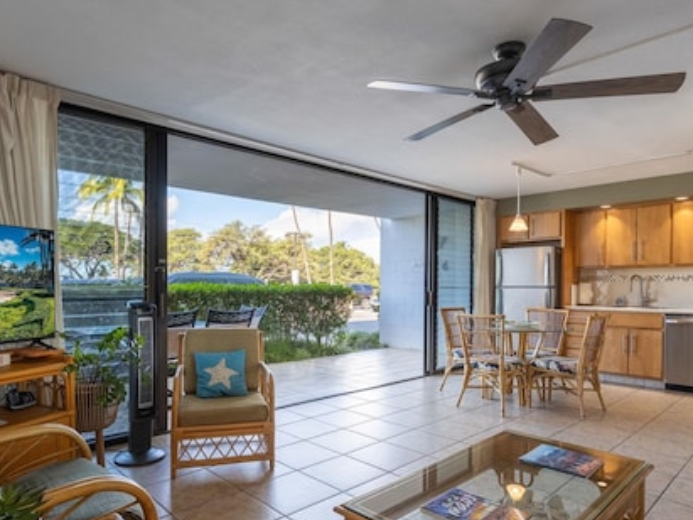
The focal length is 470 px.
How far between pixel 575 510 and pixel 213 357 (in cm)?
228

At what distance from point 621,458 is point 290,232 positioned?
381 inches

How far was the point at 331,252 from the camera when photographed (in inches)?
466

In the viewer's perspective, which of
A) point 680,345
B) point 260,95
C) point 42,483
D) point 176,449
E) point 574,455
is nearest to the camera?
point 42,483

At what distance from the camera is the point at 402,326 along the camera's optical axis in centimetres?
842

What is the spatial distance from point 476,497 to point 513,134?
3.02m

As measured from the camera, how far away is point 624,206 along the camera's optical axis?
588 cm

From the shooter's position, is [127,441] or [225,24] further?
[127,441]

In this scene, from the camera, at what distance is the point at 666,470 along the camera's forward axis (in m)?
2.88

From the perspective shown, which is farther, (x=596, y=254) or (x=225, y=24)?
(x=596, y=254)

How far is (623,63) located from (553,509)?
237cm

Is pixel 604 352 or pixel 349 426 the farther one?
pixel 604 352

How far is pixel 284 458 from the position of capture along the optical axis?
2.96m

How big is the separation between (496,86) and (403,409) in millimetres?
2814

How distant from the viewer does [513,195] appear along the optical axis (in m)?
6.56

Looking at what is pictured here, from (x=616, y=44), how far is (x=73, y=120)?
10.7 ft

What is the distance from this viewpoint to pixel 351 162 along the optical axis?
482 cm

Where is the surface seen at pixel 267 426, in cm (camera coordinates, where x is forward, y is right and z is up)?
(276, -49, -102)

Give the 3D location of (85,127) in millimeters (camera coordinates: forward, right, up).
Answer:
(3188, -1789, 890)

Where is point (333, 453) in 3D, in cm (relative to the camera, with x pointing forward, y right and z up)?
(306, -9, -131)

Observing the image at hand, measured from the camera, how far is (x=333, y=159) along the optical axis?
467 centimetres

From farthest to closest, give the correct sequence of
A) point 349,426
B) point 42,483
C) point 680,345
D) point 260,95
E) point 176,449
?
point 680,345 > point 349,426 > point 260,95 > point 176,449 > point 42,483

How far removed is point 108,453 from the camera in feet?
9.97
